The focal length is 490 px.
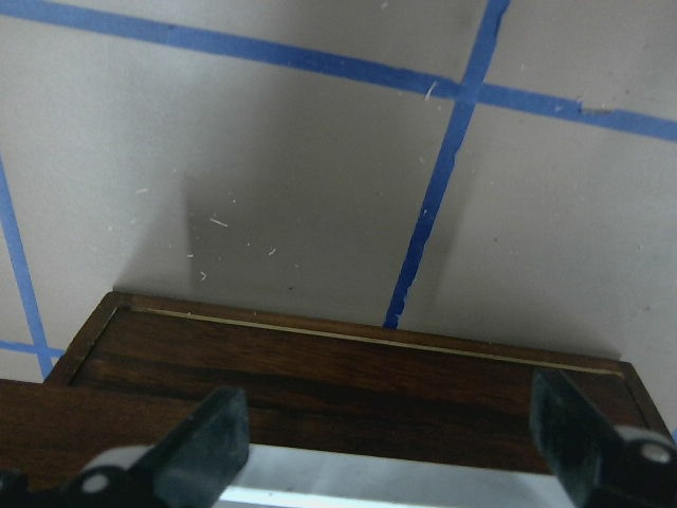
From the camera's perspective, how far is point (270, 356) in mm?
285

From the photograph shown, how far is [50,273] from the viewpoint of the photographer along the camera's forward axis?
298 millimetres

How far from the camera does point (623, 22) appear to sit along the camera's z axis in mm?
214

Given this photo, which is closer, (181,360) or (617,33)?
(617,33)

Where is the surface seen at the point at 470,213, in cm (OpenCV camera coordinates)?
(7.0, -2.3, 26.7)

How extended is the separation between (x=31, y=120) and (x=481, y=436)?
0.29 meters

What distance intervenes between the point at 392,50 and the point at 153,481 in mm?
199

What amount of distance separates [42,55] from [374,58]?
154 mm

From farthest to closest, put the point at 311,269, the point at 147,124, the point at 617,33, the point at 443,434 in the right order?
1. the point at 311,269
2. the point at 443,434
3. the point at 147,124
4. the point at 617,33

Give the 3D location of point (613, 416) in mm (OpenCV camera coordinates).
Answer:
(161, 95, 289)

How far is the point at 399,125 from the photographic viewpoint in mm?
242

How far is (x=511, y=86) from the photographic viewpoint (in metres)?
0.23

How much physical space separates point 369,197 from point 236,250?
8.4cm

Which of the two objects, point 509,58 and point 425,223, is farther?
point 425,223

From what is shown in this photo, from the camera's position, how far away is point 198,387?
0.26 m

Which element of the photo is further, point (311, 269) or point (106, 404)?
point (311, 269)

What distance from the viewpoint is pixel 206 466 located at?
0.358 ft

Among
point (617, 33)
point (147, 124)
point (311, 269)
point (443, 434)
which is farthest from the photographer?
point (311, 269)

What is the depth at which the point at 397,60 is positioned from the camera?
226 millimetres

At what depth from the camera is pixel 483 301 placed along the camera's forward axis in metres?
0.30

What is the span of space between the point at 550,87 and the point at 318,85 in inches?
4.28

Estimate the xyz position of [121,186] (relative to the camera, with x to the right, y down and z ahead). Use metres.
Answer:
(-0.119, -0.037, 0.265)

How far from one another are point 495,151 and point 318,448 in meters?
0.17
